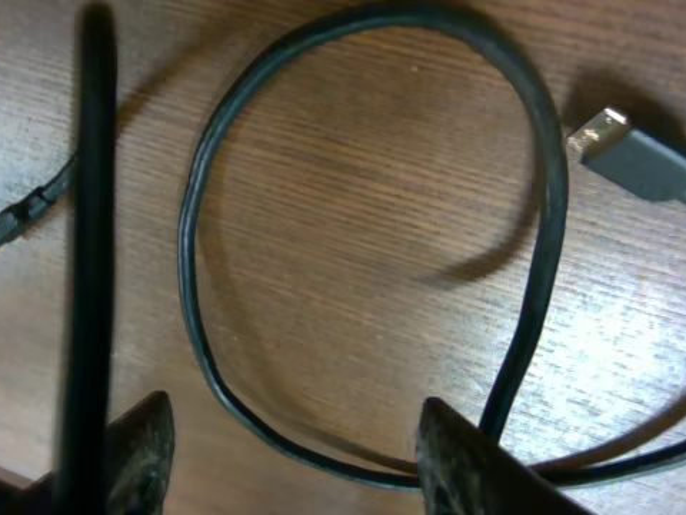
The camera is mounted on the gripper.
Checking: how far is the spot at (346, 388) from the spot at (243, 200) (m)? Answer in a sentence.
The spot at (346, 388) and the spot at (243, 200) sit about 0.077 meters from each other.
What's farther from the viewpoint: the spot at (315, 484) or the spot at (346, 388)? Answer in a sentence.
Of the spot at (315, 484) and the spot at (346, 388), the more remote from the camera is the spot at (315, 484).
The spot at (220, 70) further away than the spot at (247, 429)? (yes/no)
no
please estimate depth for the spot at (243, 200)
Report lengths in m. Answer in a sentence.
In camera coordinates, the spot at (243, 200) has a depth of 0.142 meters.
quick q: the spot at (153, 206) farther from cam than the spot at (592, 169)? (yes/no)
yes
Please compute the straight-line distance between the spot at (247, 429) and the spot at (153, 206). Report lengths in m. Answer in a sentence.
Measured point to point, the spot at (247, 429) and the spot at (153, 206) are 0.101 meters apart.
